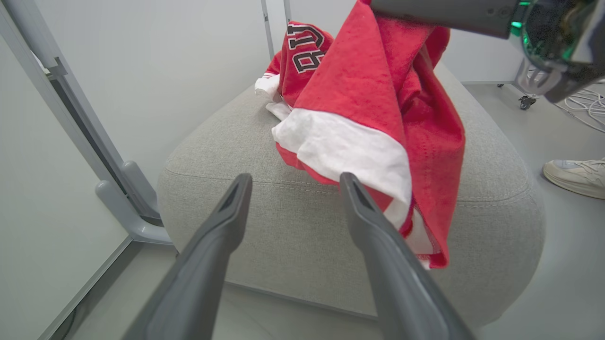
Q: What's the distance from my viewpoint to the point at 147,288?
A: approximately 54.0 centimetres
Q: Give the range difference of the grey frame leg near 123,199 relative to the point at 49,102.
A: approximately 15.4 centimetres
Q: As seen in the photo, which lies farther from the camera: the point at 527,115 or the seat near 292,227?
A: the point at 527,115
